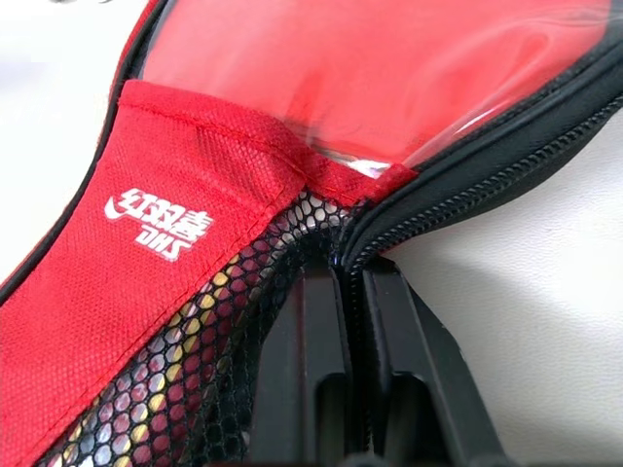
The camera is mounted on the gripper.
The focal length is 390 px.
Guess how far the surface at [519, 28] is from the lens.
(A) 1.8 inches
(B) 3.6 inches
B
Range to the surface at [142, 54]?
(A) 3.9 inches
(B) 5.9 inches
B
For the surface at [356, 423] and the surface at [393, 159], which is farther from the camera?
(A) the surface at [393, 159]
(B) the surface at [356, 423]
A
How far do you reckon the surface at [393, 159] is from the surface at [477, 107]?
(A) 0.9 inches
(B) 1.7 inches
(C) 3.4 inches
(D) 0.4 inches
A
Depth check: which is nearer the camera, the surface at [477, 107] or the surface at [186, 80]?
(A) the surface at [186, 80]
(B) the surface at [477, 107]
B
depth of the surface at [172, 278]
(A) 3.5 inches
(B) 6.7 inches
A
